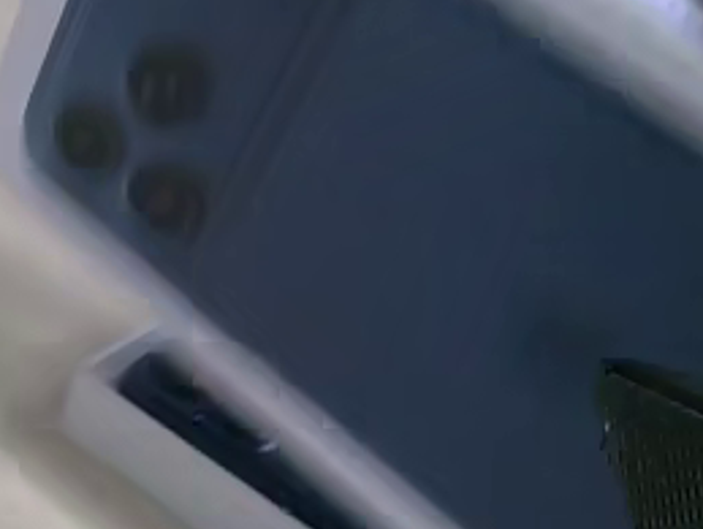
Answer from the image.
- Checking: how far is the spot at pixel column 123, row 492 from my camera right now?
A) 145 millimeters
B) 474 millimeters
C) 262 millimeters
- C)
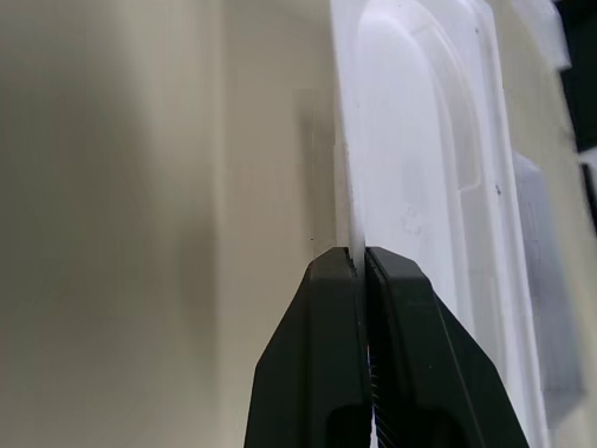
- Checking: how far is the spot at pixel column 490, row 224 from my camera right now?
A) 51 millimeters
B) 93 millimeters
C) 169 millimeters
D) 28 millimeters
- C)
